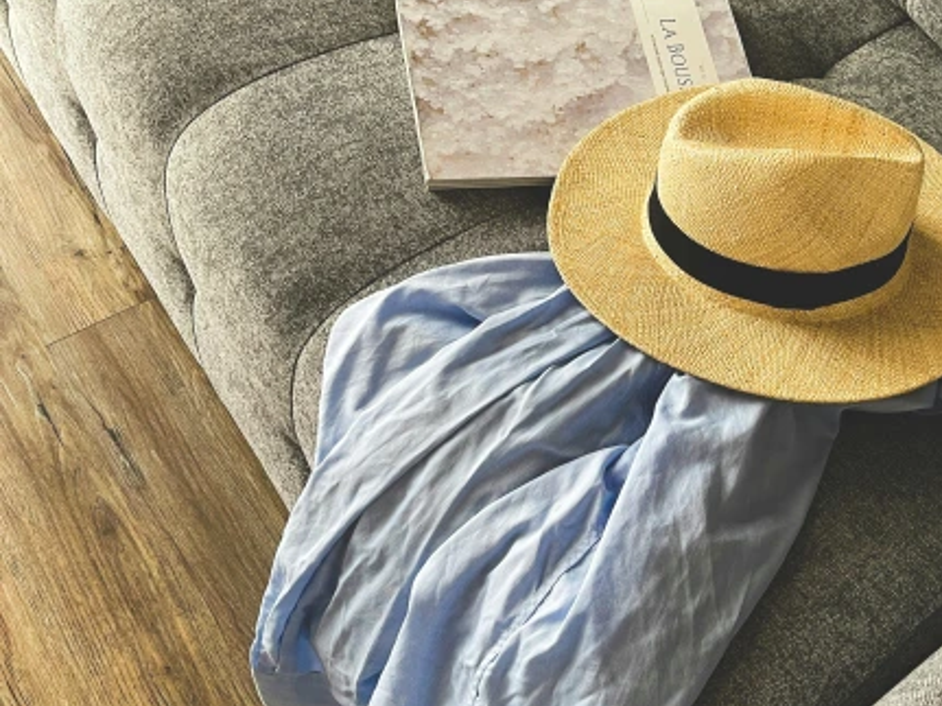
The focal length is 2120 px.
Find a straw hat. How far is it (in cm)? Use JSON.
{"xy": [776, 241], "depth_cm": 141.7}
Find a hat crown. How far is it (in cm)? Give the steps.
Location: (790, 178)
Opposite edges: (661, 156), (919, 195)
Apparent size = √((919 − 661)² + (195 − 156)²) = 261 px
Physical size ≈ 17.5 cm
Depth = focal length × physical size / apparent size = 2120 × 17.5 / 261 = 142.1 cm
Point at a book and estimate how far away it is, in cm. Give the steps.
Location: (549, 71)
Opposite edges: (414, 106), (733, 18)
Apparent size = √((733 − 414)² + (106 − 18)²) = 331 px
Physical size ≈ 26.0 cm
Depth = focal length × physical size / apparent size = 2120 × 26.0 / 331 = 166.5 cm
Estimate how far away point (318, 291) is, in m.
1.520
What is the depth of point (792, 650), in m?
1.363
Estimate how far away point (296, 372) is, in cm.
150.5
